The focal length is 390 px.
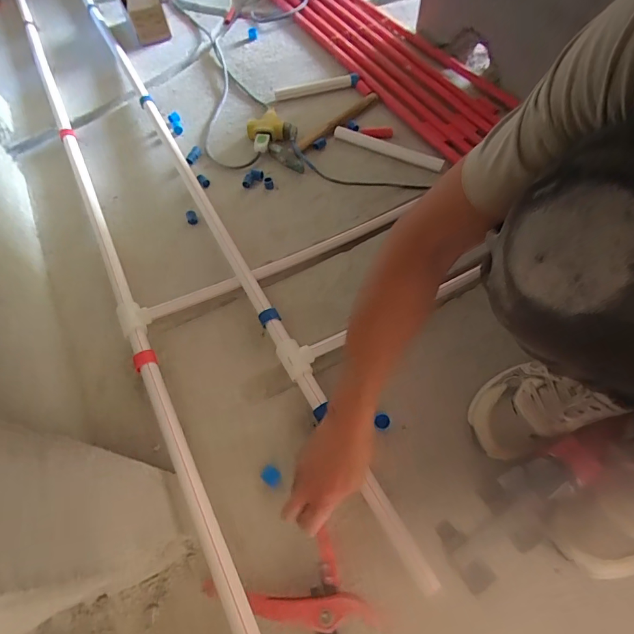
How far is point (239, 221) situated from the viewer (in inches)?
30.51

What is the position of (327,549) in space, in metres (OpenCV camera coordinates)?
(0.012, 0.281, 0.471)

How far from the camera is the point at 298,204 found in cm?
81.2

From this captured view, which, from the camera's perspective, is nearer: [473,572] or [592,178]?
[592,178]

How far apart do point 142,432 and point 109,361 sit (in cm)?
15.6

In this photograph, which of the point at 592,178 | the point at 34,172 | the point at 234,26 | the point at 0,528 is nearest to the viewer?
the point at 592,178

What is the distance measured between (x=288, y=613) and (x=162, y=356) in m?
0.407

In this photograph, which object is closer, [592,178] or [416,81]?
[592,178]

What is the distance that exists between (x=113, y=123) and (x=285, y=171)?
1.640 feet

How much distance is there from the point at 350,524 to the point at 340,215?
1.835 feet

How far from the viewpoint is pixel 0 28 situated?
4.506ft

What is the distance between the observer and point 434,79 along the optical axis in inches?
39.64

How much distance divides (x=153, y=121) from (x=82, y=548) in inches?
36.78

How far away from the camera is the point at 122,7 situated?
1.201m

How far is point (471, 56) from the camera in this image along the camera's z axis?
3.395 feet

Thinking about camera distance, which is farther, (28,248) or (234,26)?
(234,26)

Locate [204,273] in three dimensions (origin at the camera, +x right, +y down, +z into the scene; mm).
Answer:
(-223, -86, 775)

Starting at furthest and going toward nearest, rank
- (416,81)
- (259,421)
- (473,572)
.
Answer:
(416,81) > (259,421) > (473,572)

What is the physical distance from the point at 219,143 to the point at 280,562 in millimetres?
834

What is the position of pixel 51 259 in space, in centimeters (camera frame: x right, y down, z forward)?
(-51.0, -11.1, 74.9)

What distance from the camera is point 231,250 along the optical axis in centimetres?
74.5

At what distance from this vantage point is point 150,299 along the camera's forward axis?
0.807 metres

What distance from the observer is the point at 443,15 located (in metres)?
1.030
